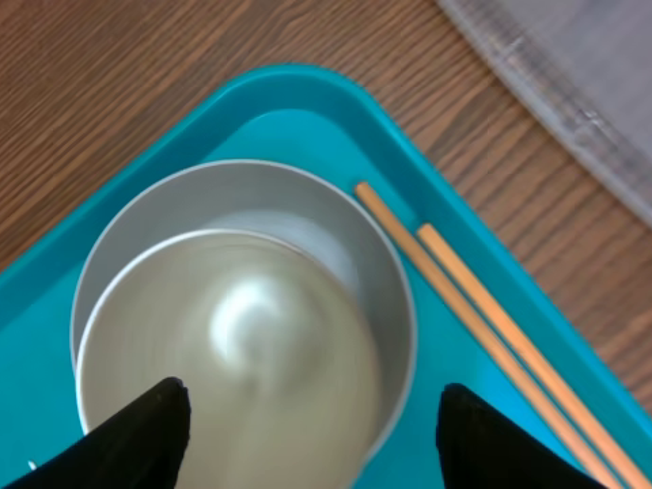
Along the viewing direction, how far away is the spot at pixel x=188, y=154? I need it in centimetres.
19.5 centimetres
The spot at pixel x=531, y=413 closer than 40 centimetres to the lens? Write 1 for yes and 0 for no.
1
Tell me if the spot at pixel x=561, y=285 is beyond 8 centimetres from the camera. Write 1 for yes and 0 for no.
1
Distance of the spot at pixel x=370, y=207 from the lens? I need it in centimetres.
19.1 centimetres
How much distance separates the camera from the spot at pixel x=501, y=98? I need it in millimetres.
199 millimetres
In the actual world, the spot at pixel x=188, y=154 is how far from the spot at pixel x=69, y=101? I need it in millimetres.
70 millimetres
